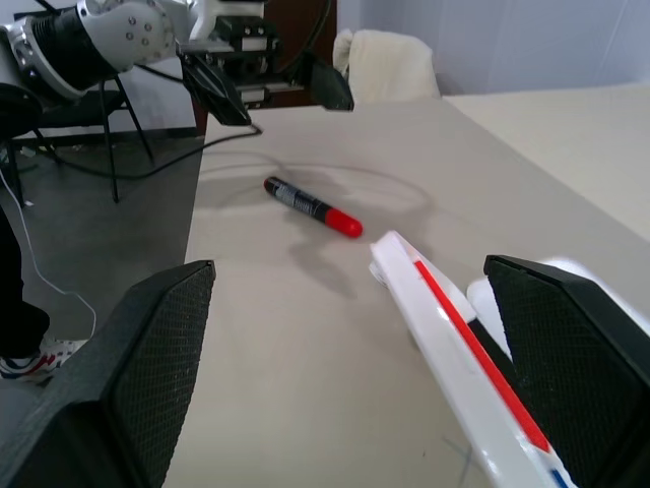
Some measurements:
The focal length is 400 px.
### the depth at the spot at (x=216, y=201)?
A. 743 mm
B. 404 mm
B. 404 mm

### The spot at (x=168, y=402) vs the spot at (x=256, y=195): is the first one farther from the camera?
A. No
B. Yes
A. No

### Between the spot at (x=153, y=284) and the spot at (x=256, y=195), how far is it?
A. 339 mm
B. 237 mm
A. 339 mm

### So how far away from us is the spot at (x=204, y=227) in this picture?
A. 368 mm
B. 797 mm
A. 368 mm

